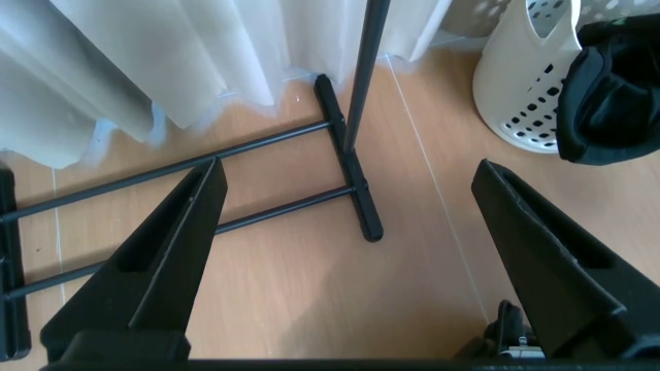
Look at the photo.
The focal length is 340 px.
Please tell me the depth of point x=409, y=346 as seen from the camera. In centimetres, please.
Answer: It's 66 centimetres away.
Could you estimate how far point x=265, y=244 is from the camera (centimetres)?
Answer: 71 centimetres.
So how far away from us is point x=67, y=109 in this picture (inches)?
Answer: Around 25 inches.
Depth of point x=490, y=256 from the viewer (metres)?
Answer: Its depth is about 0.71 metres.
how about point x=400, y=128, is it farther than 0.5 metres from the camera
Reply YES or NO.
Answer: YES
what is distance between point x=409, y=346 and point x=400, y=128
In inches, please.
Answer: Best guess: 18 inches.
